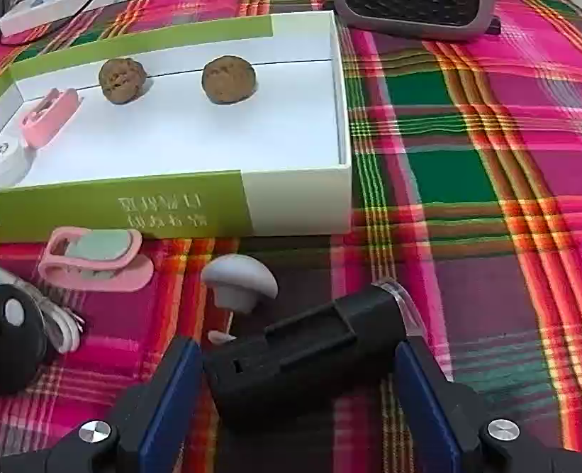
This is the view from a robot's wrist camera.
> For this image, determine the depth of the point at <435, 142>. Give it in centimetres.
I'd say 20.4 centimetres.
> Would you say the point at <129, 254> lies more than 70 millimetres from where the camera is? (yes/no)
yes
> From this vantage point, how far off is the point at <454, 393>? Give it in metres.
Maybe 0.087 metres.
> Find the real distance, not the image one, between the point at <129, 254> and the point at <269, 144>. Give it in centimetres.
Approximately 9.3 centimetres.
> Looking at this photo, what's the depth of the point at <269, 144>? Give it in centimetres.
I'd say 21.0 centimetres.
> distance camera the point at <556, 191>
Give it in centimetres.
Depth: 17.7 centimetres.
